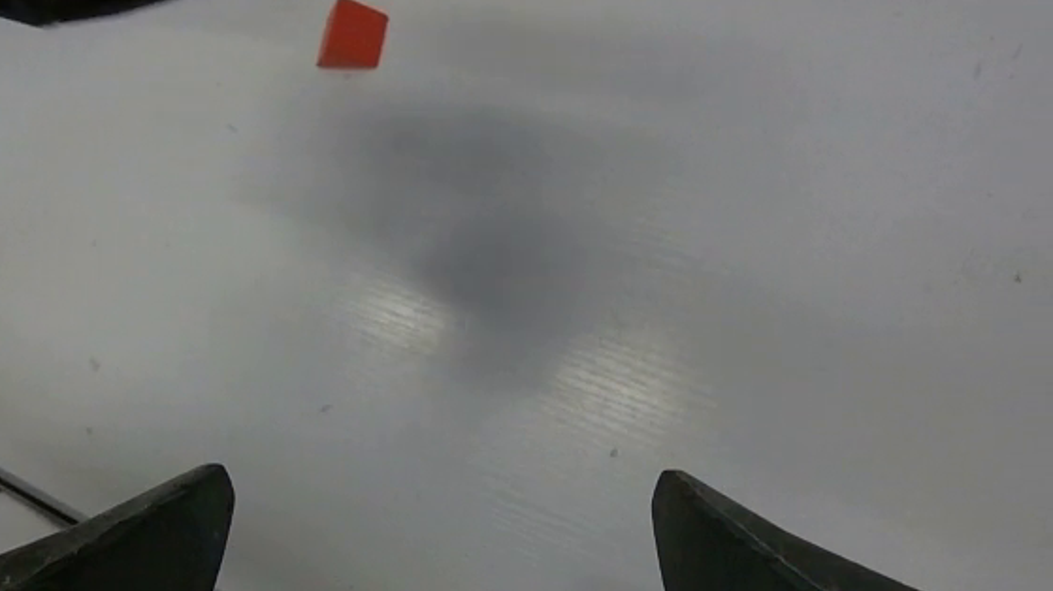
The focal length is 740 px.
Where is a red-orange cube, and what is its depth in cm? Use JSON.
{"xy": [356, 29], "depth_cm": 38.9}
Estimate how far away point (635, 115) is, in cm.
33.0
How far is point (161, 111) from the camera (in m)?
0.44
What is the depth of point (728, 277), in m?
0.31
